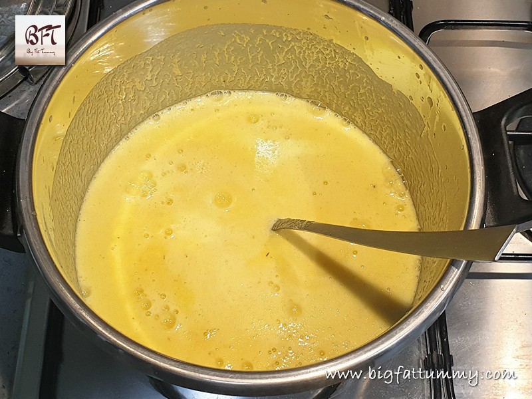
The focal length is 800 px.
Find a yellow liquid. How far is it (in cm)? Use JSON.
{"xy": [225, 245], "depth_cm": 49.0}
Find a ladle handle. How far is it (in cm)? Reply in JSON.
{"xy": [415, 241], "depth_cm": 39.7}
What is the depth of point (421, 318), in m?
0.380
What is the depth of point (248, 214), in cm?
50.2
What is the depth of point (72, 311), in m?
0.376
